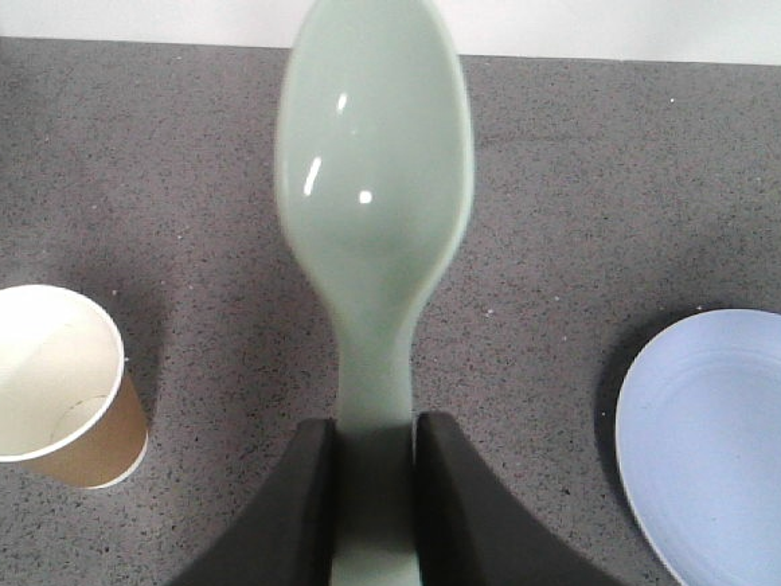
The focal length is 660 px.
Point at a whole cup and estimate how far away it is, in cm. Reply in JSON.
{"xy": [47, 402], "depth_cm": 40.1}
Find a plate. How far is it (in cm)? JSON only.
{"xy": [717, 403], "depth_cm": 46.5}
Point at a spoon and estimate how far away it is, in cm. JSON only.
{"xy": [374, 160], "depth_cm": 14.8}
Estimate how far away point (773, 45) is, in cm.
63.5
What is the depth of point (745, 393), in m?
0.470
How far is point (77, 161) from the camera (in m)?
0.536
